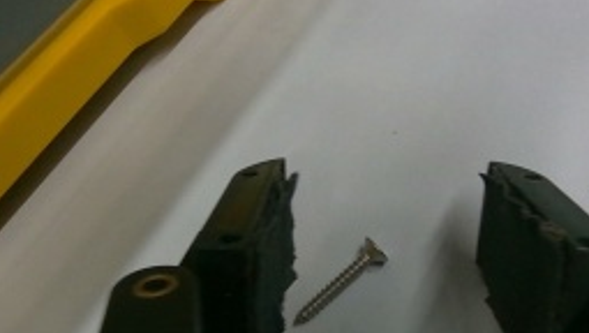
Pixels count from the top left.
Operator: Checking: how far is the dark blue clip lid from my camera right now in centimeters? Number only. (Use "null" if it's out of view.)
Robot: null
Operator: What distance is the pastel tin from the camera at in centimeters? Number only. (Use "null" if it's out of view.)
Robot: null
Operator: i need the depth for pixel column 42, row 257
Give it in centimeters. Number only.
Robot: 13.5
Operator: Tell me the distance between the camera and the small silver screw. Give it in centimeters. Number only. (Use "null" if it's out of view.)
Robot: 11.2
